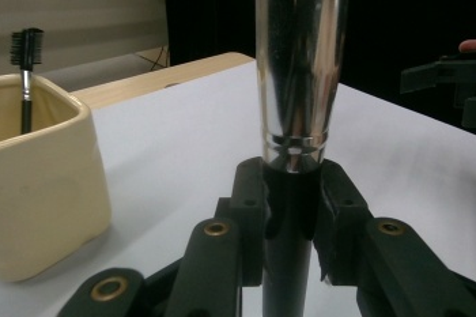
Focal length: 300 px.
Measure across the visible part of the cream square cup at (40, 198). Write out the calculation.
True size ≈ 13.2 cm
Opposite edges: (40, 78), (40, 271)
Size in pixels = 271 − 78 = 193 px
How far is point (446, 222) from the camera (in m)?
0.317
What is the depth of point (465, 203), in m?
0.350
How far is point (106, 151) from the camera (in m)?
0.318
